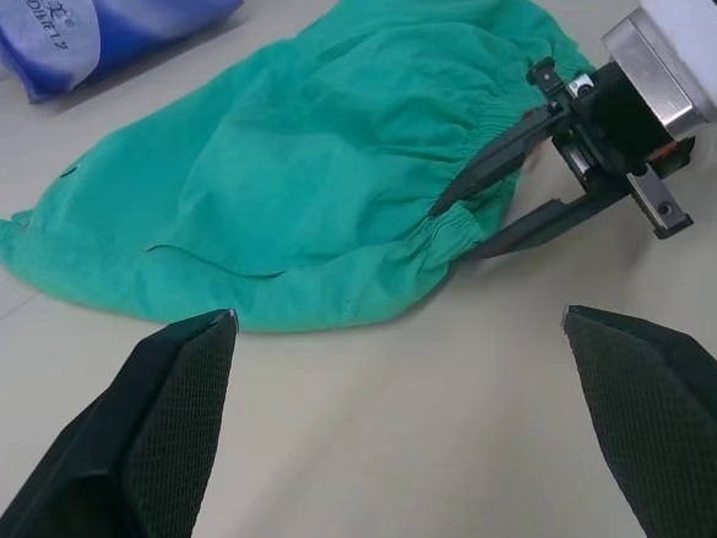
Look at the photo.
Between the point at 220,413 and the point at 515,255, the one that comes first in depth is the point at 220,413.
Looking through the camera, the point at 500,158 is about 22.0 cm away.
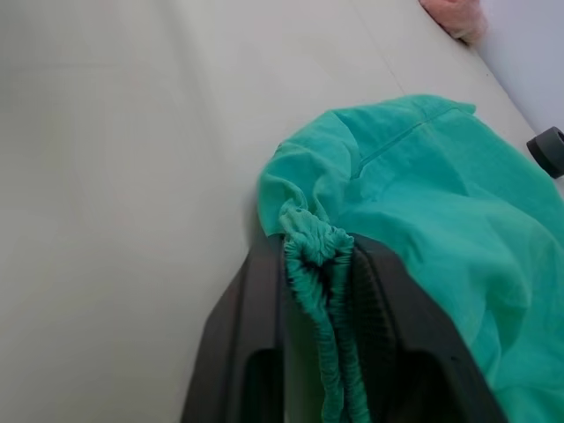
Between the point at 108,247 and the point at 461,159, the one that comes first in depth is the point at 108,247.
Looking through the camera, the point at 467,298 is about 11.1 cm away.
